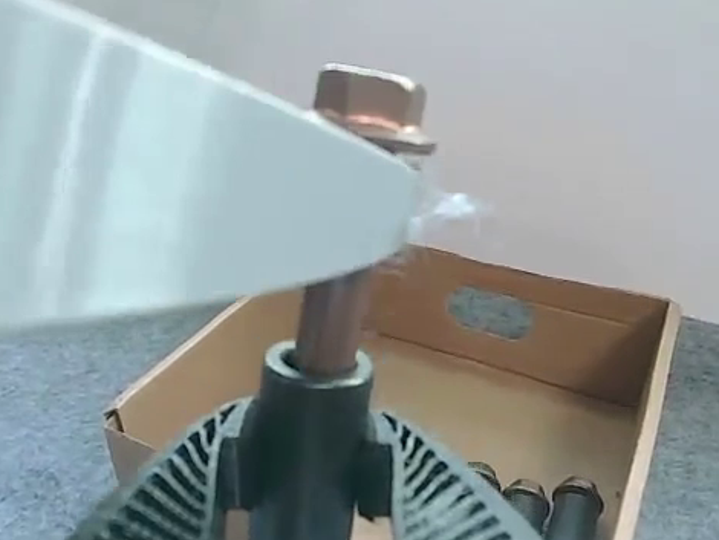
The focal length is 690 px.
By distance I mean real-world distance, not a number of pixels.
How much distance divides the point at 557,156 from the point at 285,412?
0.351 m

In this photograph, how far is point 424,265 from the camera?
374 mm

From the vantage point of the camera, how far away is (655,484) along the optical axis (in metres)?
0.303

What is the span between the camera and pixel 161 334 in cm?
45.1

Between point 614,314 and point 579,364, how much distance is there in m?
0.037

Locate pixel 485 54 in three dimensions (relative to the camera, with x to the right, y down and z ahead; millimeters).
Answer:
(76, -129, 415)

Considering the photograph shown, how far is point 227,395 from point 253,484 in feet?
0.671

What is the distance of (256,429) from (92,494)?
254 mm

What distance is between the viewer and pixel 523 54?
404 mm

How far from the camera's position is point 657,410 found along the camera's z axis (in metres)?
0.255

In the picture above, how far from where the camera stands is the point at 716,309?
16.10 inches

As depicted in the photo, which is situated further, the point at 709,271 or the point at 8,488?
the point at 709,271

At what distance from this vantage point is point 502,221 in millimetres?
457

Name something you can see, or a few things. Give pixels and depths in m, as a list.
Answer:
- sleeve (303,459): 0.109 m

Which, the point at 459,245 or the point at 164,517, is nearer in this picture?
the point at 164,517

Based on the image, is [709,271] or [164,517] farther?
[709,271]

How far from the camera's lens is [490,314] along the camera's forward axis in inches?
15.95

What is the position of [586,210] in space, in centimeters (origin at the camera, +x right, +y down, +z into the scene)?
(14.1, -3.7, 42.5)
